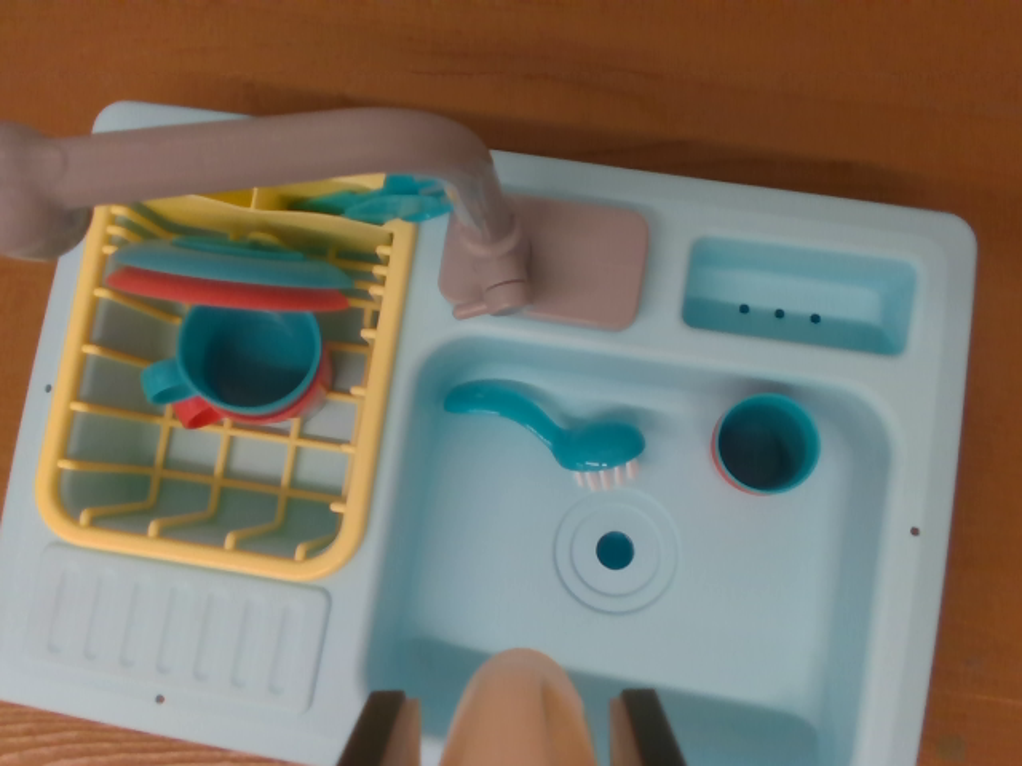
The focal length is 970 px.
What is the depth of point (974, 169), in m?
0.511
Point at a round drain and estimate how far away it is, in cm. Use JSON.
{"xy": [615, 549], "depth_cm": 46.5}
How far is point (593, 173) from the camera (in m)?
0.425
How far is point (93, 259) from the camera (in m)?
0.427
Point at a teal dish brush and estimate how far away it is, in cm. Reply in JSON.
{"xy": [601, 450], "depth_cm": 43.8}
